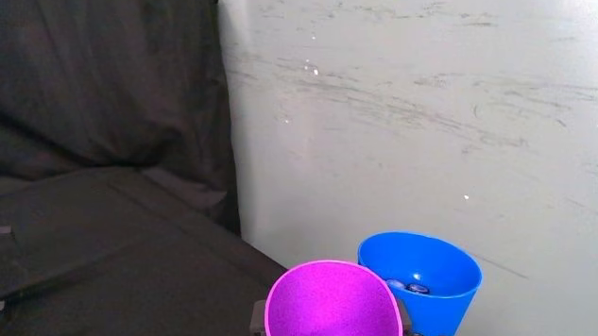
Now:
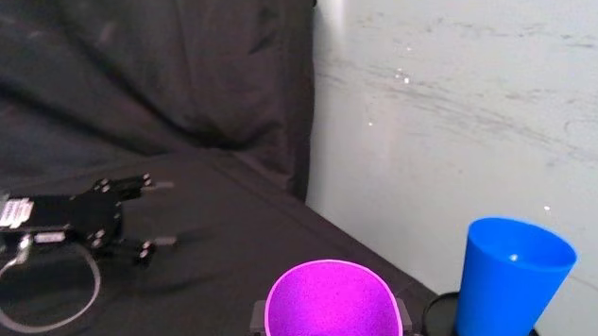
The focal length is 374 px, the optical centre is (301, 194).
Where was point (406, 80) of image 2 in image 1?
[315, 72]
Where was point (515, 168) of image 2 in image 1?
[431, 157]
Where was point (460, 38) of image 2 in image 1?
[362, 22]
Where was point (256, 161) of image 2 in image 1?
[165, 174]
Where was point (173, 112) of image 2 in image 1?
[54, 129]
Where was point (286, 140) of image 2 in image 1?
[195, 147]
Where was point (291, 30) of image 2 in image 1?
[183, 25]
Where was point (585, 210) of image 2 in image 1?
[501, 195]
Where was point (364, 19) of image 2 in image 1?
[265, 8]
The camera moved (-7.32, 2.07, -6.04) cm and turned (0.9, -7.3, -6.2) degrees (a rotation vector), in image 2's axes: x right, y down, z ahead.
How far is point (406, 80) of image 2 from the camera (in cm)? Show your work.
Match in image 1: (315, 72)
Lens distortion: small
Corrected for the turn = (315, 72) rotated by (-0.9, 7.3, 6.2) degrees = (376, 81)
Disparity in x = 376 - 406 = -30 px
Pixels from centre = 376 - 301 = 75 px
Depth = (focal length * move right - pixels from centre * move ahead) / disparity = (374 * (-7.32) - 75 * (-6.04)) / (-30) = (-2737.68 - (-453)) / (-30) = -2284.68 / (-30) = 76.2 cm
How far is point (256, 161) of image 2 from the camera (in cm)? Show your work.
Match in image 1: (165, 174)
Lens distortion: small
Corrected for the turn = (165, 174) rotated by (-0.9, 7.3, 6.2) degrees = (219, 169)
Disparity in x = 219 - 256 = -37 px
Pixels from centre = 219 - 301 = -82 px
Depth = (focal length * move right - pixels from centre * move ahead) / disparity = (374 * (-7.32) - (-82) * (-6.04)) / (-37) = (-2737.68 - 495.28) / (-37) = -3232.96 / (-37) = 87.4 cm
